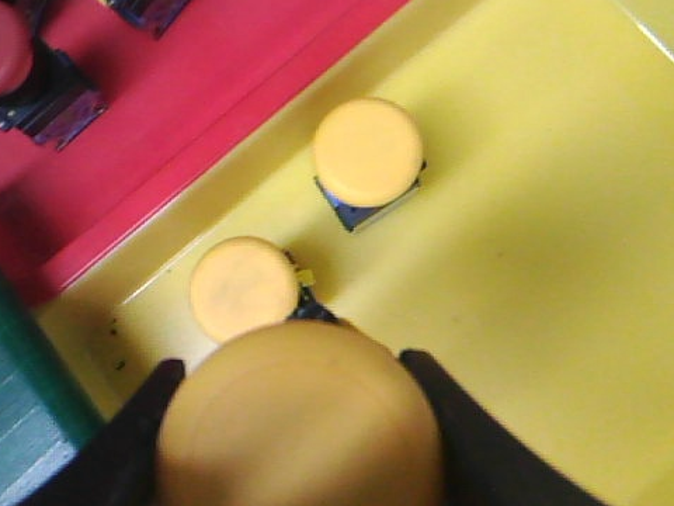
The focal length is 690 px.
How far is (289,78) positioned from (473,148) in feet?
0.282

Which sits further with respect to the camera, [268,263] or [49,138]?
[49,138]

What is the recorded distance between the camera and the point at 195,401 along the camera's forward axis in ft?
0.289

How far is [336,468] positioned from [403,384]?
0.045 ft

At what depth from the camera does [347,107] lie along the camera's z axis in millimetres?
235

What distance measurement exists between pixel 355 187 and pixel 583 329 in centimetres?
12.1

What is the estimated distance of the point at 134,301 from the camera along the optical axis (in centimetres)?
30.2

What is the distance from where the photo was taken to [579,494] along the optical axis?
3.02 inches

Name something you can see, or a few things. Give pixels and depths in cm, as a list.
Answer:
- red tray [267, 13]: 31.7 cm
- yellow button [301, 439]: 8.6 cm
- yellow tray [575, 210]: 29.4 cm

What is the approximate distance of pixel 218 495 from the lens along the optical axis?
0.275 feet

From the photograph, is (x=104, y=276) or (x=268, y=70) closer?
(x=104, y=276)

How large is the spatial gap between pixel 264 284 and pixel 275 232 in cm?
7.3

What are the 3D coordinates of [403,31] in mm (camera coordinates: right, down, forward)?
(28, -93, 287)

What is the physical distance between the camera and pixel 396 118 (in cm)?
23.4

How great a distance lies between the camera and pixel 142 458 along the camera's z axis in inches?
3.28

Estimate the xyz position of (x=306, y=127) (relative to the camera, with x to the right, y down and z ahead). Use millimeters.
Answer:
(-13, -55, 296)

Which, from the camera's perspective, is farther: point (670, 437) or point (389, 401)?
point (670, 437)

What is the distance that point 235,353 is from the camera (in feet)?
0.300
